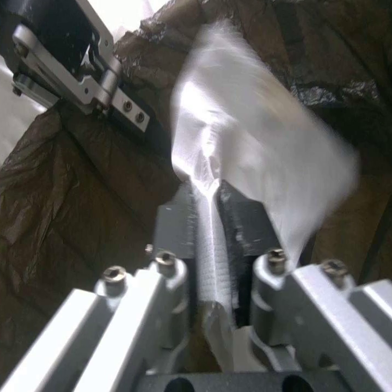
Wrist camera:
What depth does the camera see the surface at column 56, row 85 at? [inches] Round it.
7 inches.
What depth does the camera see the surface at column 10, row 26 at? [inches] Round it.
6 inches.
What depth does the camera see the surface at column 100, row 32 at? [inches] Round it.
7 inches.
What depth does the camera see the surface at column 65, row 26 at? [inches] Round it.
6 inches.
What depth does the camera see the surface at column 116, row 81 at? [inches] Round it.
8 inches.
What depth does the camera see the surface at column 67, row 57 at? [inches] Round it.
7 inches.
